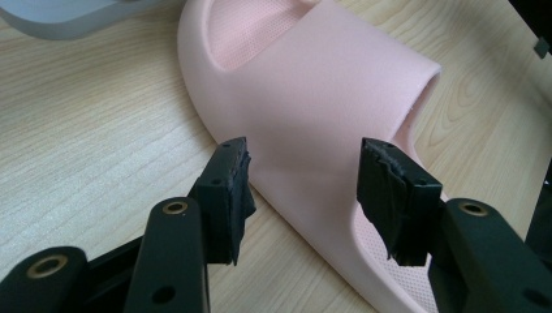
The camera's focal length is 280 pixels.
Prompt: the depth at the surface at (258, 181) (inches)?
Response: 6.1

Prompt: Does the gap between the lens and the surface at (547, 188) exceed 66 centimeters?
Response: no

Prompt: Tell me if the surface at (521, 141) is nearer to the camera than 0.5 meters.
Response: yes

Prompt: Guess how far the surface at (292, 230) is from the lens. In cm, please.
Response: 16.6

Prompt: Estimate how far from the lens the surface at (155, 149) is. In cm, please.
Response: 14.9

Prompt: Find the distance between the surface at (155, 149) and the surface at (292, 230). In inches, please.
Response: 3.5

